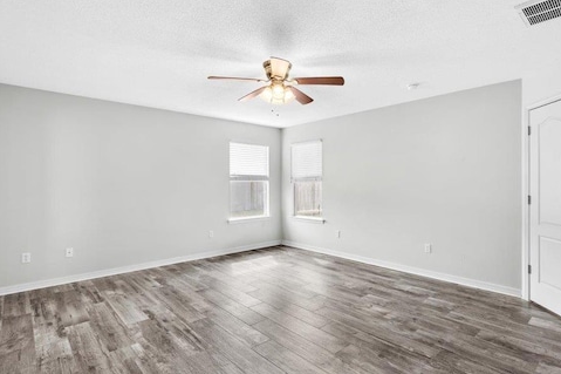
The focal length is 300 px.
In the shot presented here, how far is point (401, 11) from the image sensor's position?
2.07 meters

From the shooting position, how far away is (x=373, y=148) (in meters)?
4.93

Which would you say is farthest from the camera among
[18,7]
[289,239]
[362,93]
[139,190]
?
[289,239]

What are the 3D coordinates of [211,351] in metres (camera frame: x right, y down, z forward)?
(-0.54, 1.34, 2.57)

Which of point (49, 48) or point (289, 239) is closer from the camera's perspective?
point (49, 48)

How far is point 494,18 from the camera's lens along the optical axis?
209cm

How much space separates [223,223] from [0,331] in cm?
325

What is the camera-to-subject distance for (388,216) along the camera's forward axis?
4710 millimetres

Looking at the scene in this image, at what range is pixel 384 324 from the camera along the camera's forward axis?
2.83m

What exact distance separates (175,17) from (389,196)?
3.71m

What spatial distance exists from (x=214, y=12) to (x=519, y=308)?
4009 mm

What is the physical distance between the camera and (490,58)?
2.75 m

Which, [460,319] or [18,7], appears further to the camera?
[460,319]

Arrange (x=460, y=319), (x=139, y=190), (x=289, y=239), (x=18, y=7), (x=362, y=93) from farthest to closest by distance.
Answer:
(x=289, y=239) > (x=139, y=190) > (x=362, y=93) > (x=460, y=319) > (x=18, y=7)

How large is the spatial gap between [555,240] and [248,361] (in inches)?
125

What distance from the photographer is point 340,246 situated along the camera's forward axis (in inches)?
216

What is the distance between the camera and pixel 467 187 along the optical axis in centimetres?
376

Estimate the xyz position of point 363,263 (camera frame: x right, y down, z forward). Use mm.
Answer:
(1440, 1296, 5036)

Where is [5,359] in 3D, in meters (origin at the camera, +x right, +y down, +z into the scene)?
(-2.10, 1.34, 2.64)

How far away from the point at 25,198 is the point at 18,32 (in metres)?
2.36

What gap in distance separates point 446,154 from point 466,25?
2135 mm

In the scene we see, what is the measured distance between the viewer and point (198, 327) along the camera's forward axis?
3.00m

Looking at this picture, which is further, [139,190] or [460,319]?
[139,190]
